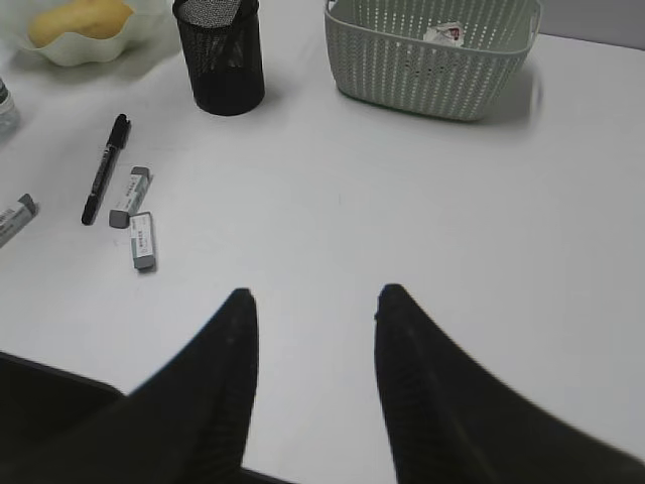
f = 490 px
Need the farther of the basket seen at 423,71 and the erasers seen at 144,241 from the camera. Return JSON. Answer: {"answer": "basket"}
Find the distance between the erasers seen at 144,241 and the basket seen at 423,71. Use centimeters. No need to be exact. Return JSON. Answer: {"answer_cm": 29}
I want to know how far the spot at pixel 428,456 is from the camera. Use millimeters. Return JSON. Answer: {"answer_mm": 76}
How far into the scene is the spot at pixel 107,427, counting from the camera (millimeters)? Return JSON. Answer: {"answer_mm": 67}
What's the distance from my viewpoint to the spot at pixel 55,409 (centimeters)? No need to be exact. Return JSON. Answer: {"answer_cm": 33}
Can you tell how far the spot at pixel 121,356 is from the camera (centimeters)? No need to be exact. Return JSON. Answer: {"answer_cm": 35}
